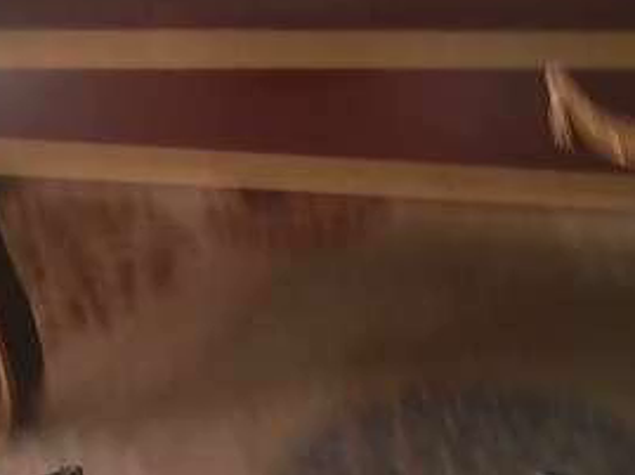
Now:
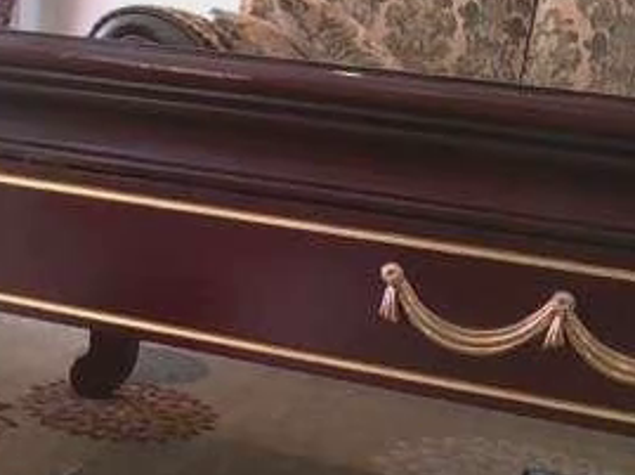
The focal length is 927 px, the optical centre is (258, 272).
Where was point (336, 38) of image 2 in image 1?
out of view
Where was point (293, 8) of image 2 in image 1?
out of view
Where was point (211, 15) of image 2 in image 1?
out of view
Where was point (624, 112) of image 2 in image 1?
out of view
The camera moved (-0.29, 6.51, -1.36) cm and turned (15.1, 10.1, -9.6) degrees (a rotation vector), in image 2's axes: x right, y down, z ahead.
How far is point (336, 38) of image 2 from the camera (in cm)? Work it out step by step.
In image 1: out of view, so can't triangulate
Depth ≈ 184.3 cm
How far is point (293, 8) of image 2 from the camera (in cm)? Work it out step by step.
In image 1: out of view, so can't triangulate
Depth ≈ 185.2 cm
